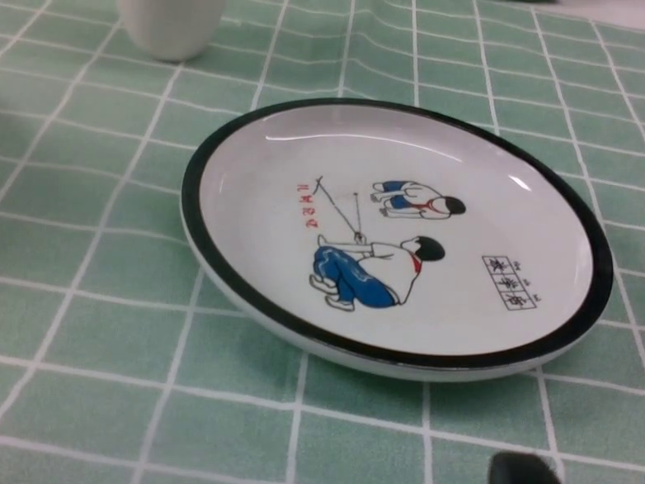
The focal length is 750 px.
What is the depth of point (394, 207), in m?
0.365
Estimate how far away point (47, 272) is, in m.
0.301
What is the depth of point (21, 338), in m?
0.274
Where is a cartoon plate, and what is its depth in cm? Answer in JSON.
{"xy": [396, 236], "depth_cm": 34.8}
